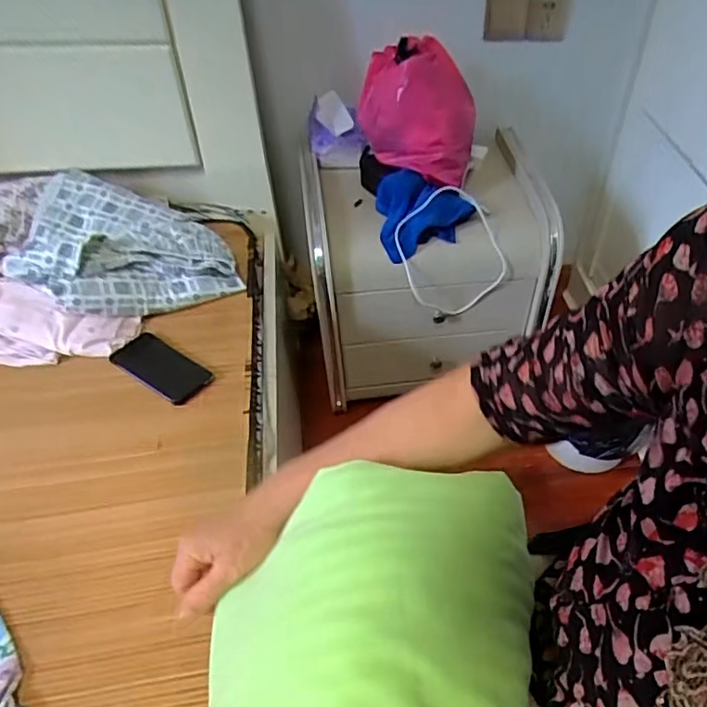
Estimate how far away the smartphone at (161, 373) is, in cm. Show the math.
Edge pixels: (126, 344), (199, 392)
True size parallel to the image plane ≈ 13.6 cm
Apparent size = √((199 − 126)² + (392 − 344)²) = 87 px
Focal length ≈ 570 px
Distance = focal length × true size / apparent size = 570 × 13.6 / 87 = 89.1 cm
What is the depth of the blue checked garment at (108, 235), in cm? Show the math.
Edge pixels: (36, 204), (245, 288)
True size parallel to the image plane ≈ 38.7 cm
Apparent size = √((245 − 36)² + (288 − 204)²) = 225 px
Distance = focal length × true size / apparent size = 570 × 38.7 / 225 = 98.0 cm
